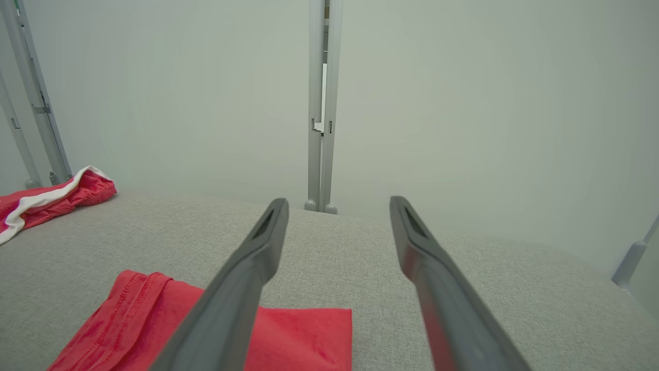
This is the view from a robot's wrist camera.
Prompt: Work out how far the surface at 485,71 is from the surface at 616,206. I need it in centimeters. Just the number.
Response: 52.9

Prompt: Looking at this photo, what's the depth of the surface at 616,206 (centimeters)? Just the number.
Response: 66.3

Prompt: Please tell me the depth of the surface at 485,71 as seen from the camera. I need it in centimeters. Just the number.
Response: 62.0

Prompt: Work out how far the surface at 162,250 is from the camera's viewpoint. I need it in centimeters. Just the number.
Response: 35.4

Prompt: hey which is further back, the surface at 511,199 or the surface at 143,352
Response: surface at 511,199

